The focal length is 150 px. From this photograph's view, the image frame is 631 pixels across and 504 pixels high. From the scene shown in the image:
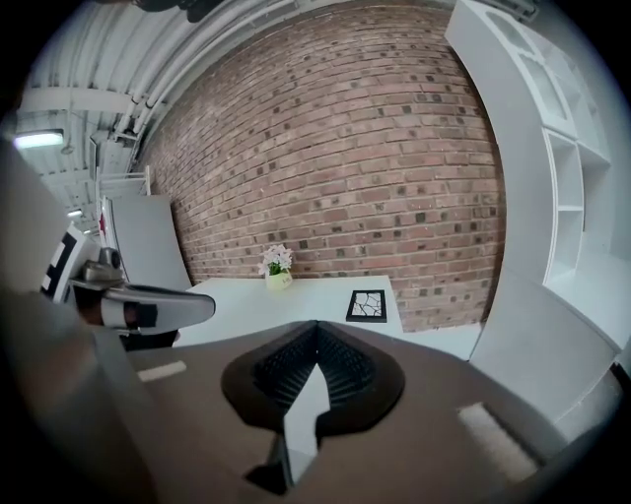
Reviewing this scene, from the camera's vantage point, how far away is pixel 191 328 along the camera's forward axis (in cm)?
42.6

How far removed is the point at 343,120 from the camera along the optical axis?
508 mm

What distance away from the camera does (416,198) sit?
51.5 cm

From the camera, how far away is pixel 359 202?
587 millimetres

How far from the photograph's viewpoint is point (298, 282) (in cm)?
70.0

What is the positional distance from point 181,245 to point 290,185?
1.217 m

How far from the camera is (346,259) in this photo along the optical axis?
66.8cm

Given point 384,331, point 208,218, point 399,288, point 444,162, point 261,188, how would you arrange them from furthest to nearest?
point 208,218 > point 261,188 > point 399,288 > point 444,162 > point 384,331

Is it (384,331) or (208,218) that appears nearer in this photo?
(384,331)

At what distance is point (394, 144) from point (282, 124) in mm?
517

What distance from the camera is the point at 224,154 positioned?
0.711 m

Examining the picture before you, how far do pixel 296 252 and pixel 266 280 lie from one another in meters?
0.197

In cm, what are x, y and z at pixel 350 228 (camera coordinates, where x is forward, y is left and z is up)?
(62.7, -13.9, 8.7)

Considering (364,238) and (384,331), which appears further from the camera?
(364,238)

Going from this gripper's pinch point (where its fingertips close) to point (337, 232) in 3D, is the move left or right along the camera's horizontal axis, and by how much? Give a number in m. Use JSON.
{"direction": "right", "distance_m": 0.093}

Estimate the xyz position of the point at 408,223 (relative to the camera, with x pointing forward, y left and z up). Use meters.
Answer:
(0.550, -0.370, 0.103)

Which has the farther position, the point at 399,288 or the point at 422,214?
the point at 399,288

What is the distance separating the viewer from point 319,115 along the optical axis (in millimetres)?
526

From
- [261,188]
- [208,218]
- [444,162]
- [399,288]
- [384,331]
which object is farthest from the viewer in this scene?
[208,218]

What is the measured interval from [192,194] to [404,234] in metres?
1.369

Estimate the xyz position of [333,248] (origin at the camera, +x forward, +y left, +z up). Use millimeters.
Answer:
(673, -71, 2)

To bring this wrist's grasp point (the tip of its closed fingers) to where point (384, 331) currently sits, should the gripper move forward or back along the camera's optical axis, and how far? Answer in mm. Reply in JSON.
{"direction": "forward", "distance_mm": 214}

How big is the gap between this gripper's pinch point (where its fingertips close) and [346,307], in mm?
378

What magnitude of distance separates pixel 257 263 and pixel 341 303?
567mm

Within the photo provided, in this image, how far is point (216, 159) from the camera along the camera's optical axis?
0.737 metres

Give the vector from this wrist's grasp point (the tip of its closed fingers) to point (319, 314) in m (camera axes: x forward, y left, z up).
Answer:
(0.333, -0.013, -0.151)

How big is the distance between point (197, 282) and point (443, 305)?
179.0cm
